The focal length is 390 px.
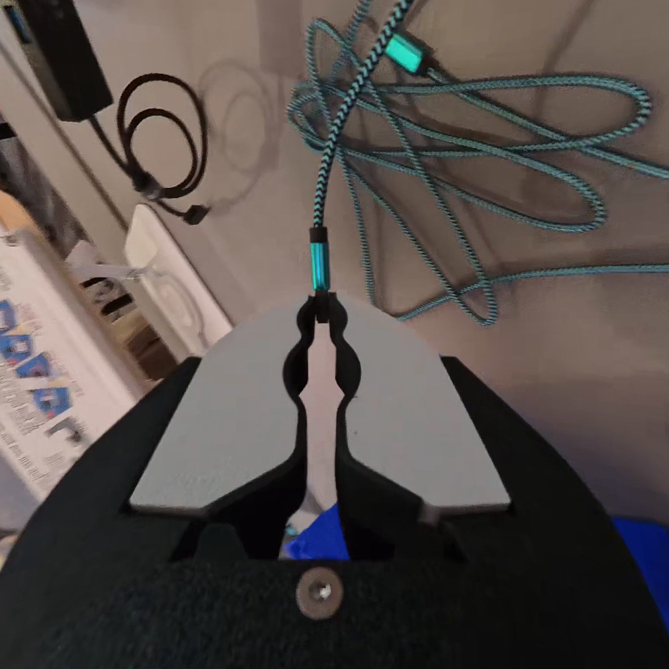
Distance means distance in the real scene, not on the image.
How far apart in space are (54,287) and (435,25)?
13.45 inches

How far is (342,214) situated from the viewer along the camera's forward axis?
9.63 inches

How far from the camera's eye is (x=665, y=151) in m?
0.134

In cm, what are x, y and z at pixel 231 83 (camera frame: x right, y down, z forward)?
(-6.7, -16.5, 24.5)

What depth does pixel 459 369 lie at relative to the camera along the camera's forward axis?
0.093 m

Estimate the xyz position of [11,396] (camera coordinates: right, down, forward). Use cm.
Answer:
(-28.9, 5.4, 34.1)

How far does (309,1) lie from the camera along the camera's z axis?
0.185 meters

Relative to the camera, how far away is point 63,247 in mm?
3821

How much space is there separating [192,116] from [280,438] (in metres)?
0.302

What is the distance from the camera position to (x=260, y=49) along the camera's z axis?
0.218m

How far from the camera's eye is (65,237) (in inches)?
140.88

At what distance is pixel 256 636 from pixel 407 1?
15.6 cm

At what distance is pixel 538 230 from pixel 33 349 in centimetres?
40.3

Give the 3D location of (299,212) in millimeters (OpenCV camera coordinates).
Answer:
(-25, -87, 269)

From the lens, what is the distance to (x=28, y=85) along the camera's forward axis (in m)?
0.465

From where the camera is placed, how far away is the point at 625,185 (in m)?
0.146

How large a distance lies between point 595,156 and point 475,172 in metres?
0.047
